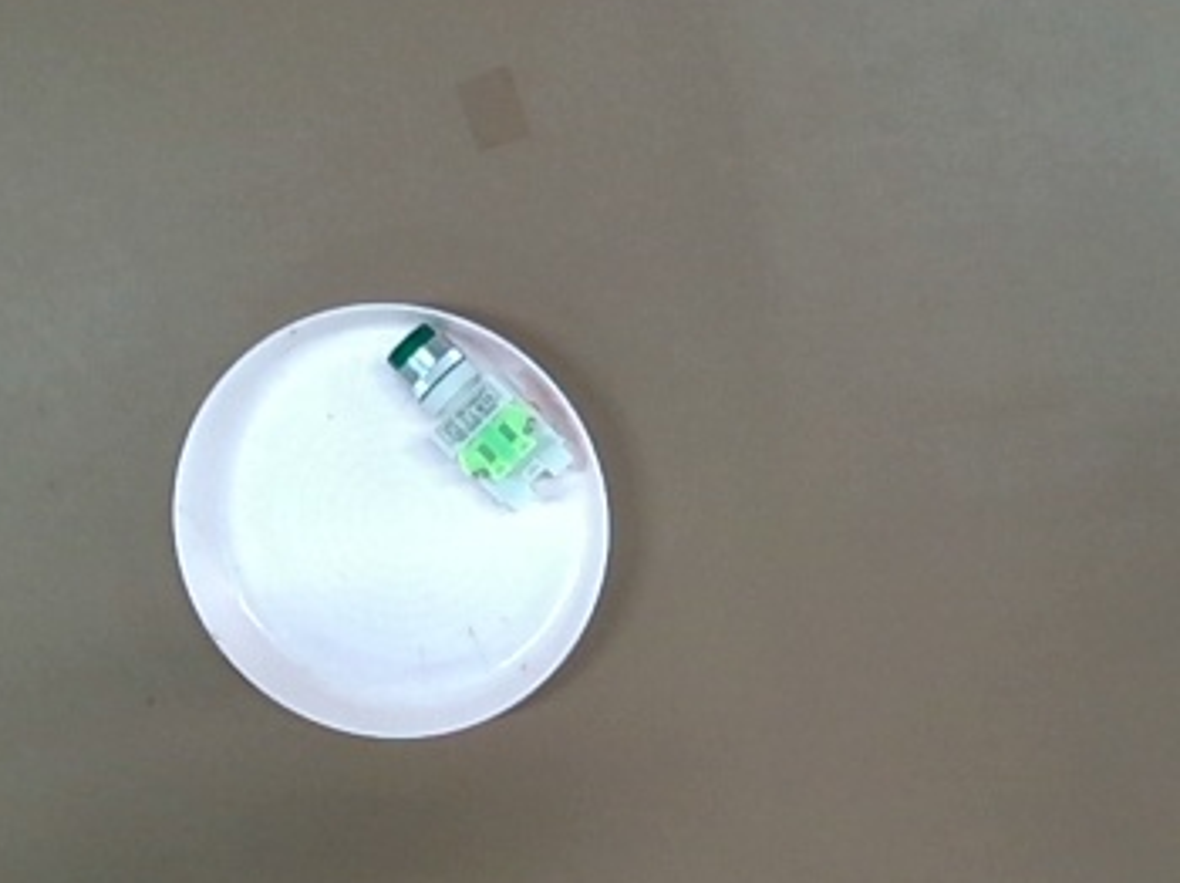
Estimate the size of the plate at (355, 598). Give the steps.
Real span ~ 18.6 cm
Opposite edges: (235, 364), (547, 677)
Apparent span = sqrt((547 - 235)**2 + (677 - 364)**2) = 442 px
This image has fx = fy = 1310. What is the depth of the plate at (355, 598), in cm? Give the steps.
Depth = focal length * real span / apparent span = 1310 * 18.6 / 442 = 55.1 cm
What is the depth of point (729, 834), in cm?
57.9
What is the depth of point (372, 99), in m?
0.540
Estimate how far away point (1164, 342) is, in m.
0.536
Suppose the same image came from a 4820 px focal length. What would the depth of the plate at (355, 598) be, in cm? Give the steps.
Depth = focal length * real span / apparent span = 4820 * 18.6 / 442 = 202.8 cm
